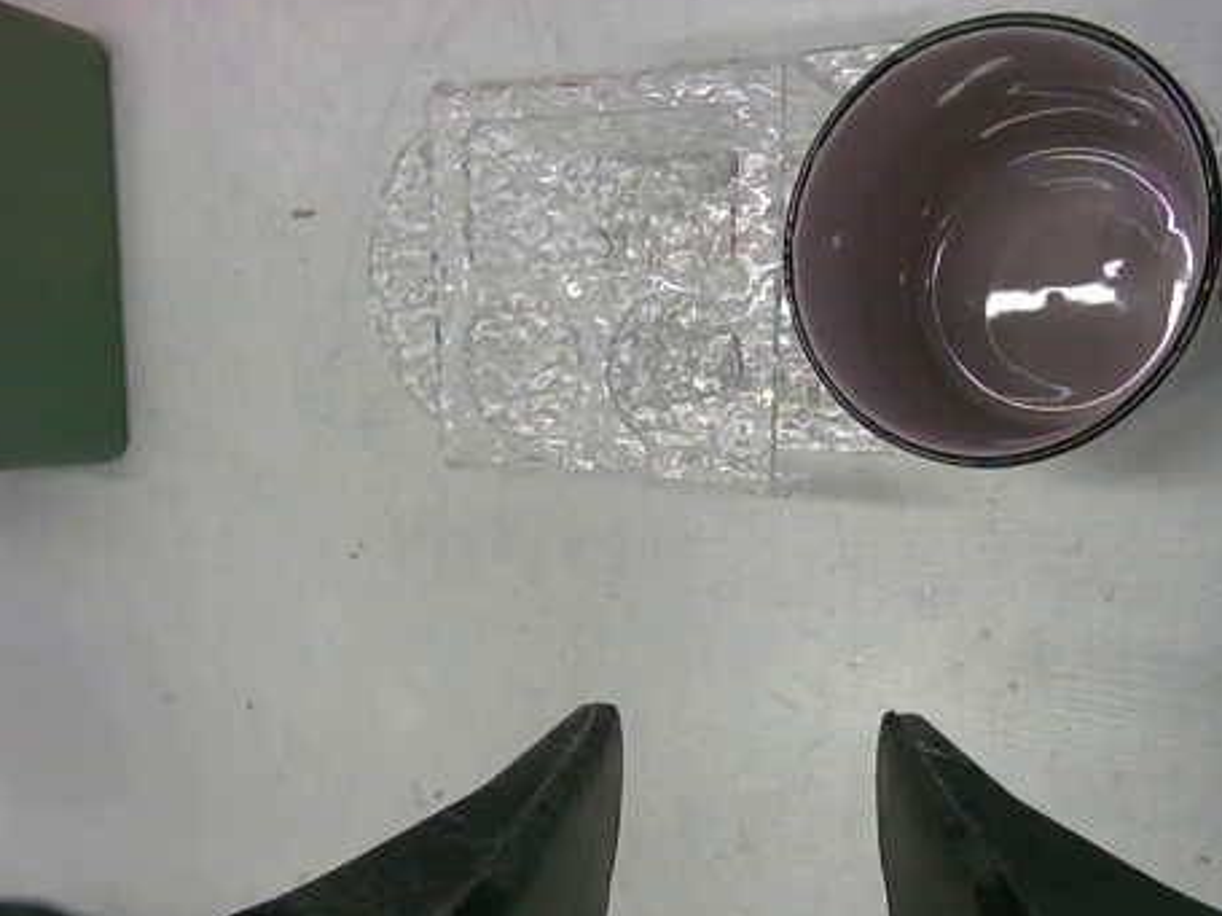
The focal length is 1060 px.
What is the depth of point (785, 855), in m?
0.360
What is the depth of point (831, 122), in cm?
22.0
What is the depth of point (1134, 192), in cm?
26.8
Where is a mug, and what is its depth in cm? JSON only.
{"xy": [1005, 251], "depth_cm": 28.6}
